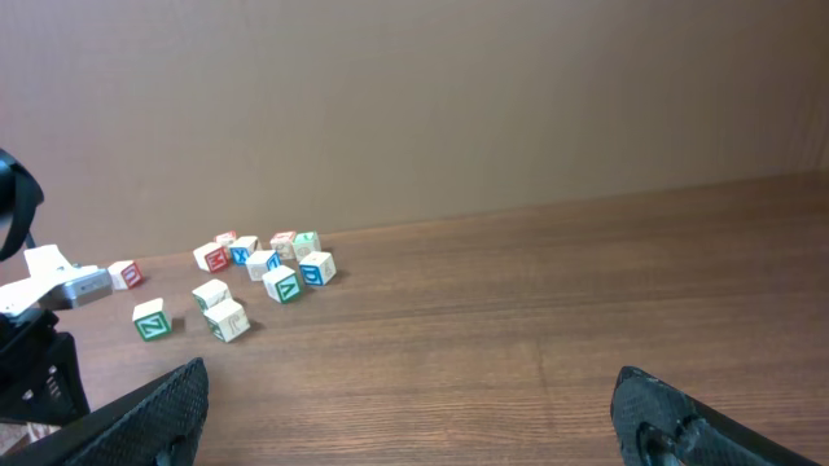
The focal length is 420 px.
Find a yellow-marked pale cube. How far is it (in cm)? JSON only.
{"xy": [211, 293], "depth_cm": 48.1}
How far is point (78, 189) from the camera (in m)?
0.648
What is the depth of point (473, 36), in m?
0.531
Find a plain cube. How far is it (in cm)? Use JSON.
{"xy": [226, 317], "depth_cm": 43.3}
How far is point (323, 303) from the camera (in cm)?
47.8
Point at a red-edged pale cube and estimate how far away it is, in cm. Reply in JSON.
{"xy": [124, 272], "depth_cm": 58.7}
